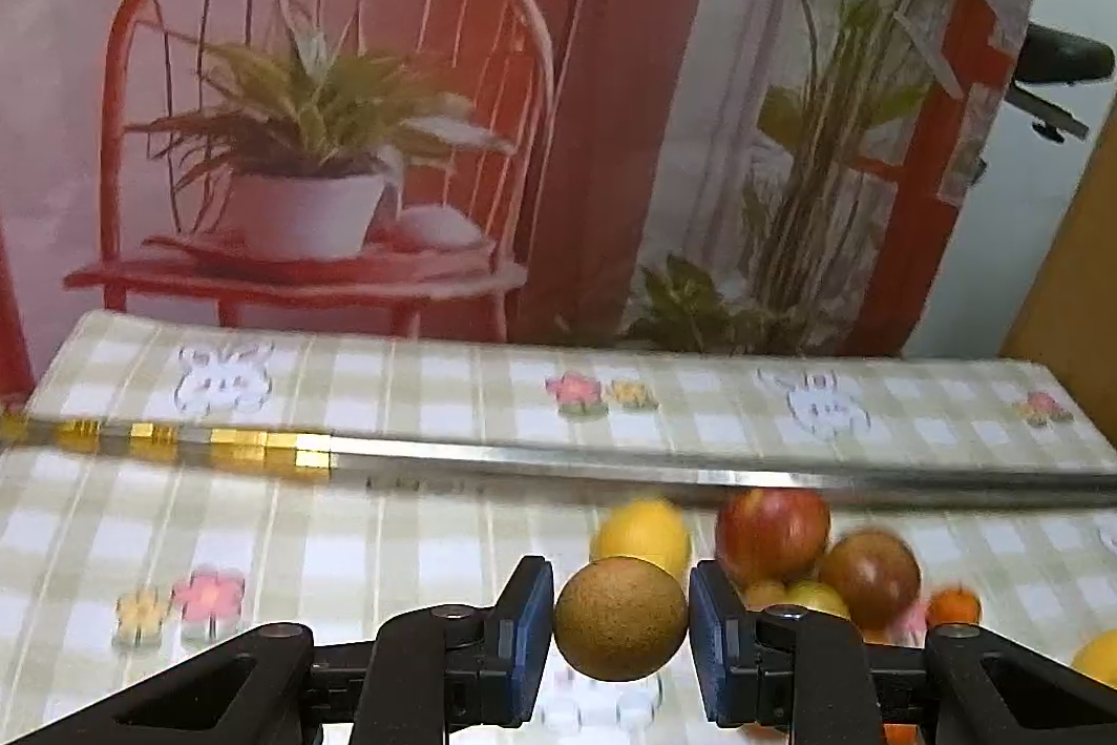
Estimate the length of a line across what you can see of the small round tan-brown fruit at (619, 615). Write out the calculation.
Real size ≈ 2.4 cm
Opposite edges: (619, 556), (619, 681)
Size in pixels = 681 - 556 = 125 px
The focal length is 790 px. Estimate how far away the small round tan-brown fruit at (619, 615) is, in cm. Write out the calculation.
Depth = focal length * real size / size in pixels = 790 * 2.4 / 125 = 15.2 cm
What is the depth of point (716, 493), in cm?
50.0
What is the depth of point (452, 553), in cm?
43.9
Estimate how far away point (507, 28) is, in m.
0.615
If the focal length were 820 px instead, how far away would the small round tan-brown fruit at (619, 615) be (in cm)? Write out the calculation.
Depth = focal length * real size / size in pixels = 820 * 2.4 / 125 = 15.7 cm
